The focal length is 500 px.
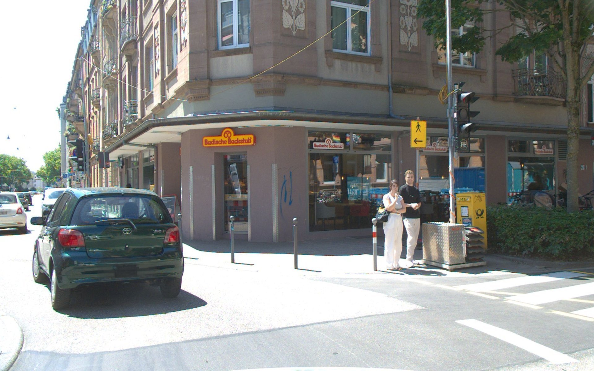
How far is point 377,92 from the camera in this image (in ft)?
49.8

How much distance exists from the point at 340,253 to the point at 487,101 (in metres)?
9.08

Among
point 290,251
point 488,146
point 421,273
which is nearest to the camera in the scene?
point 421,273

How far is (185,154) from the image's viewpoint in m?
15.1

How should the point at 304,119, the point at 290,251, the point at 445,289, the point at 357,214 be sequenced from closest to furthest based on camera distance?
the point at 445,289
the point at 290,251
the point at 304,119
the point at 357,214

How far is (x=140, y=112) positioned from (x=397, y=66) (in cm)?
1198

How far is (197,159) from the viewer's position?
14.2 metres

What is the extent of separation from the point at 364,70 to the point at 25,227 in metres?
12.9

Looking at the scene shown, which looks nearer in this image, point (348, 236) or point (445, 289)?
point (445, 289)

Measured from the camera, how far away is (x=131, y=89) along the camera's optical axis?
81.6ft

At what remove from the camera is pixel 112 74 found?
32758 mm

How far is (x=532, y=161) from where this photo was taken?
19478 mm

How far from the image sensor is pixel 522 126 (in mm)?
16143

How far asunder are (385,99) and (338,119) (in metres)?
2.91

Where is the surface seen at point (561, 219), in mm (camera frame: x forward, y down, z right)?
(10378, 723, 5393)

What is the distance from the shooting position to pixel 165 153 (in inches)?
703

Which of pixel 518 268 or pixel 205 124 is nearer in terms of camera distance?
pixel 518 268

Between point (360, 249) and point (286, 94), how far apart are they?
4.72 metres

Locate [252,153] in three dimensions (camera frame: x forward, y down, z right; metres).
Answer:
(13.75, -0.75, -1.35)

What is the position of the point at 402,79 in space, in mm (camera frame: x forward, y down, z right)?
(15440, -3021, 3120)

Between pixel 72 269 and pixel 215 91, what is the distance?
9037mm

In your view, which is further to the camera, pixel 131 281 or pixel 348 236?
pixel 348 236

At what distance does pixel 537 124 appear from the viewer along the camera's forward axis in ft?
60.4
